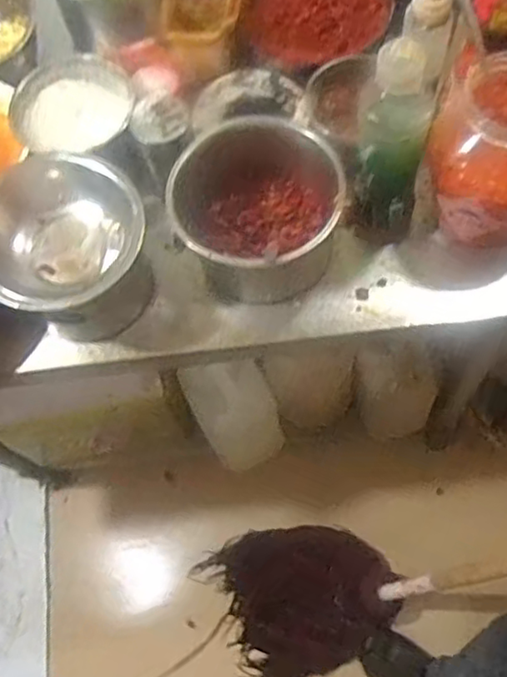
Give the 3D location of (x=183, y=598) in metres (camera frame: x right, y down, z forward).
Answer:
(-0.150, 0.554, 1.314)

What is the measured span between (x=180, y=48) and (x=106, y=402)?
53.4 cm

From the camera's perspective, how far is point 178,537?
4.525 feet

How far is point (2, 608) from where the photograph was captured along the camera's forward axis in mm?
1359

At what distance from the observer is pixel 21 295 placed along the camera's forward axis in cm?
63.7

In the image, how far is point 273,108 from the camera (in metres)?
0.807

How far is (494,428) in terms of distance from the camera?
4.430ft

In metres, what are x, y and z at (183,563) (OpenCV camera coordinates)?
(-0.153, 0.489, 1.347)

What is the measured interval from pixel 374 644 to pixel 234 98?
40.32 inches

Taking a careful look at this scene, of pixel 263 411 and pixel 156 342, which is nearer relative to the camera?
pixel 156 342

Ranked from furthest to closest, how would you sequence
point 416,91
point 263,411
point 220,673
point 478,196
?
point 220,673, point 263,411, point 478,196, point 416,91

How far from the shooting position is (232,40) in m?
0.776

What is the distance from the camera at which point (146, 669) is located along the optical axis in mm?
1266

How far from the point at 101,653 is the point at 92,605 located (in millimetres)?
101

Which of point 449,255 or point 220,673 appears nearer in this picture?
point 449,255

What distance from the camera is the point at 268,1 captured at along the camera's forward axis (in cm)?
83.0

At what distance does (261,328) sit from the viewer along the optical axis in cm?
70.1

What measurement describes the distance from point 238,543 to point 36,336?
769 mm

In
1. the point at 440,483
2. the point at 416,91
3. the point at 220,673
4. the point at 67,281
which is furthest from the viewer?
the point at 440,483

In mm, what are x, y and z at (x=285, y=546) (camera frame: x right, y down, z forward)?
(67, 438, 1292)

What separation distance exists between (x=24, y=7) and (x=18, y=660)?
1.184m

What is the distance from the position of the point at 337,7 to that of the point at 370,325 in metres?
0.411

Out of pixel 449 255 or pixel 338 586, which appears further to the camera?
pixel 338 586
